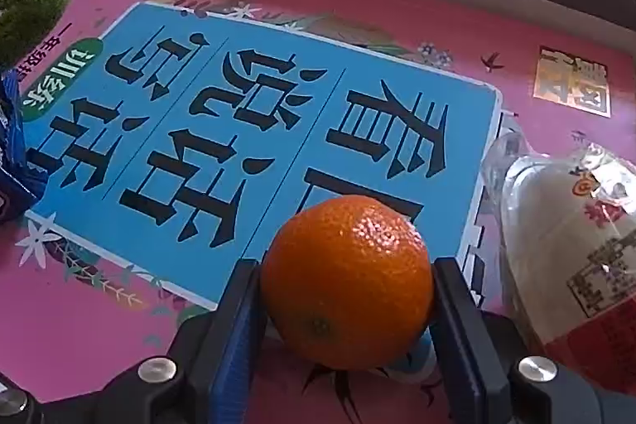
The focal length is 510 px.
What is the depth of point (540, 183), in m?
0.105
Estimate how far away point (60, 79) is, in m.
0.184
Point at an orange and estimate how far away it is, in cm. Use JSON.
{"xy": [347, 278], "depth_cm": 10.0}
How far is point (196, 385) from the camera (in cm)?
7.2
